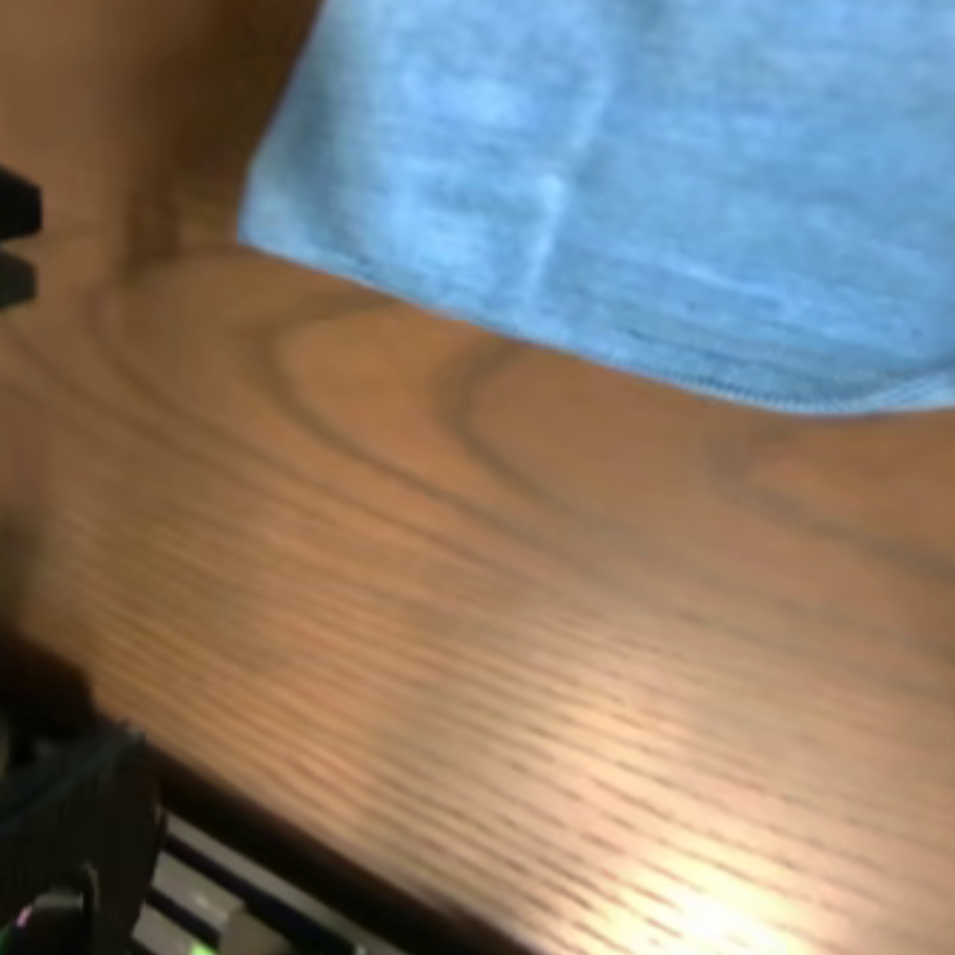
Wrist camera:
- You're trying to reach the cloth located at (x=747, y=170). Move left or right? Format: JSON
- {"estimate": "right"}
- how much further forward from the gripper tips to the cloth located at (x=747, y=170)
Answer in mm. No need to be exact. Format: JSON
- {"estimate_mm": 205}
